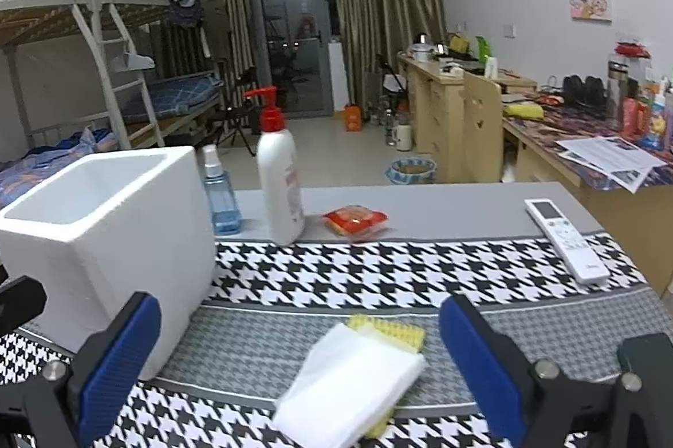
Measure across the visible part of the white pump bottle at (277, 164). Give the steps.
Actual span: about 19.4 cm
Edges: (264, 88), (291, 243)
Span in pixels = sqrt((291 - 264)^2 + (243 - 88)^2) = 157 px
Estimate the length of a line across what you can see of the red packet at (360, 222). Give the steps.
Actual span: about 8.2 cm
Edges: (324, 222), (386, 222)
Span in pixels = 386 - 324 = 62 px
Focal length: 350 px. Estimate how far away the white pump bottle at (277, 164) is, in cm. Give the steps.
Distance from the camera = focal length * actual span / span in pixels = 350 * 19.4 / 157 = 43.2 cm
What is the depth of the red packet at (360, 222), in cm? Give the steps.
Distance from the camera = focal length * actual span / span in pixels = 350 * 8.2 / 62 = 46.3 cm
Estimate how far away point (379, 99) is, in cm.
329.1
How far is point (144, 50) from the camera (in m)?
3.538
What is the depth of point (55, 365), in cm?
6.4
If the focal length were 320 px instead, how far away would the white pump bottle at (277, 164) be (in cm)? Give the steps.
Distance from the camera = focal length * actual span / span in pixels = 320 * 19.4 / 157 = 39.5 cm
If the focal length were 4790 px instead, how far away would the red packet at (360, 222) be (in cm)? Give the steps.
Distance from the camera = focal length * actual span / span in pixels = 4790 * 8.2 / 62 = 633.5 cm
